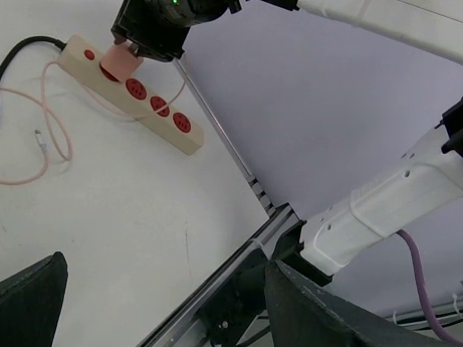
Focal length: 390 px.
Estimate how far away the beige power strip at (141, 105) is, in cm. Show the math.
True span ≈ 24.5 cm
Edge pixels: (64, 48), (199, 148)
Span in the image = √((199 - 64)² + (148 - 48)²) = 168 px
Distance = focal length · true span / span in the image = 390 · 24.5 / 168 = 56.9 cm
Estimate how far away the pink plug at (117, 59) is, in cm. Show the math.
True span ≈ 4.3 cm
Edge pixels: (108, 50), (131, 73)
Span in the image = √((131 - 108)² + (73 - 50)²) = 33 px
Distance = focal length · true span / span in the image = 390 · 4.3 / 33 = 50.8 cm
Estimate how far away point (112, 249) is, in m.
0.471
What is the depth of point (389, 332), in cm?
8.0
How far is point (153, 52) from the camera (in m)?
0.458
